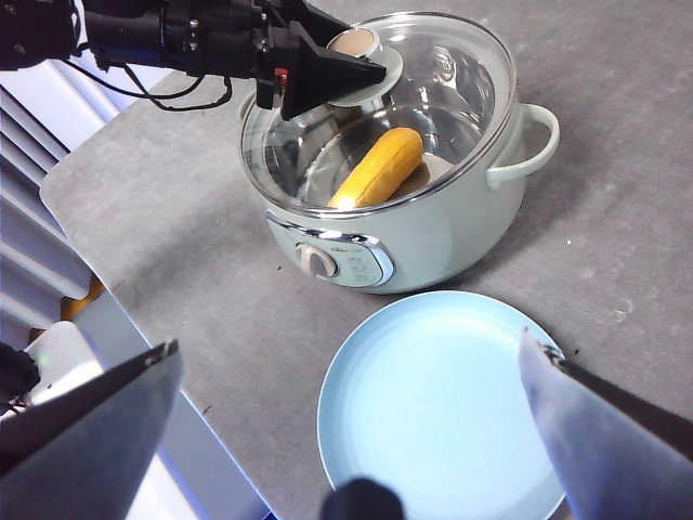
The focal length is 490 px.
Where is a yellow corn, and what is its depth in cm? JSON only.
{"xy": [380, 167], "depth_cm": 44.3}
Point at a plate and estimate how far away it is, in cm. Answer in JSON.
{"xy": [434, 402], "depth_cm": 39.5}
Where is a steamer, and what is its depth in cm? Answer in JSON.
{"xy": [434, 232], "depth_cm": 37.9}
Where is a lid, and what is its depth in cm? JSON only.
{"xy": [456, 88], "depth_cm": 46.2}
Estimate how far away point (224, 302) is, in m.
0.527
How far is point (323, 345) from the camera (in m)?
0.463
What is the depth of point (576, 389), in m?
0.103
